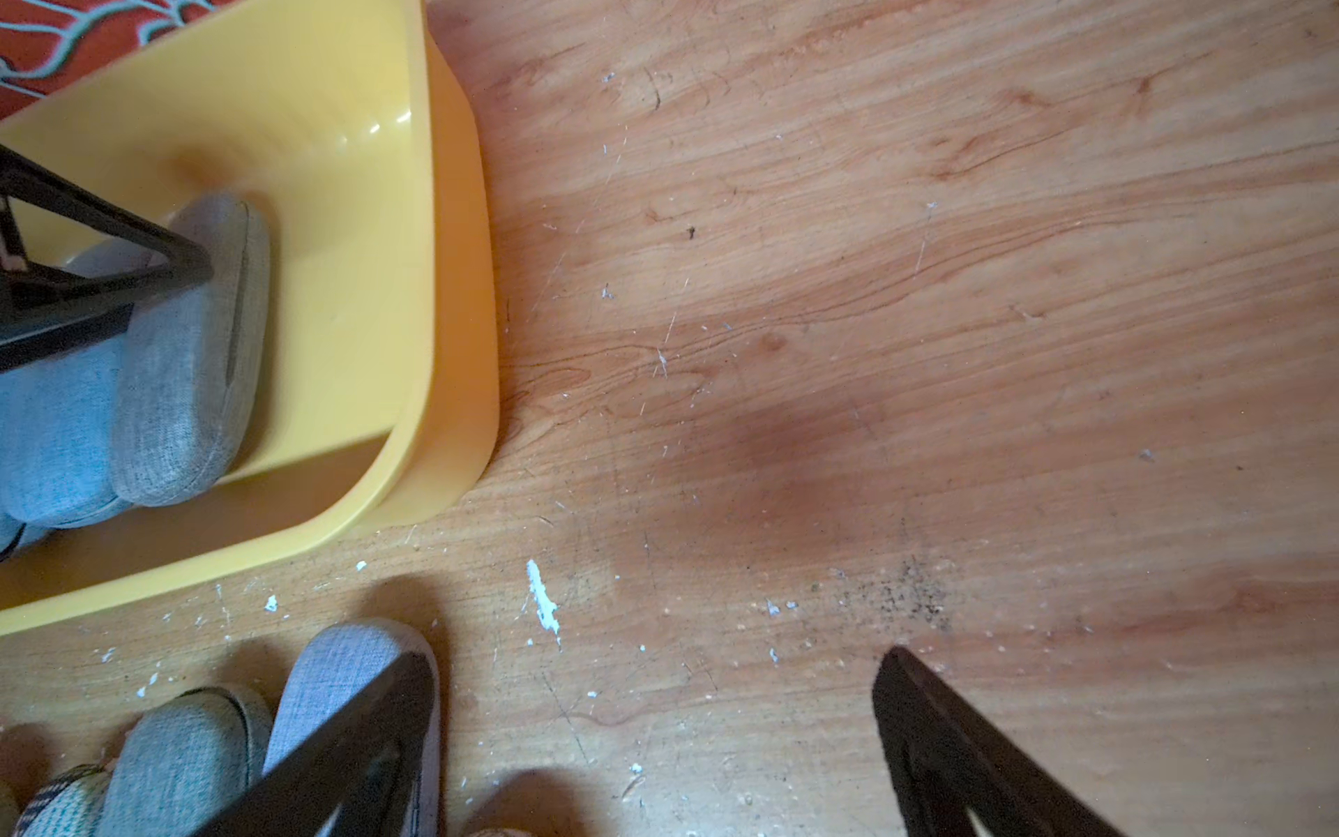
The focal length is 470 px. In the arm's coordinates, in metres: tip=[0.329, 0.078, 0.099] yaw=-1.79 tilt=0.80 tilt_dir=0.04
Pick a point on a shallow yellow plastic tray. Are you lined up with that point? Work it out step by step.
Shallow yellow plastic tray: pixel (300, 102)
Where the gripper would land if lowered vertically: (718, 629)
Offset right in the picture ≈ -0.217 m
Offset up in the picture ≈ 0.246 m
Picture right, in the arm's axes = (cos(yaw), sin(yaw)) = (cos(-1.79), sin(-1.79)) = (-0.217, -0.976)
Picture up, in the arm's axes = (-sin(yaw), cos(yaw)) = (0.976, -0.217)
Move = offset right · picture right + offset up · picture up = -0.217 · (-0.217, -0.976) + 0.246 · (0.976, -0.217) = (0.287, 0.158) m
Target = tip + move = (0.329, 0.078) + (0.287, 0.158) = (0.616, 0.236) m
Length of the move = √(0.287² + 0.158²) = 0.328 m
Lined up (within 0.02 m)? 0.328 ≥ 0.02, so no
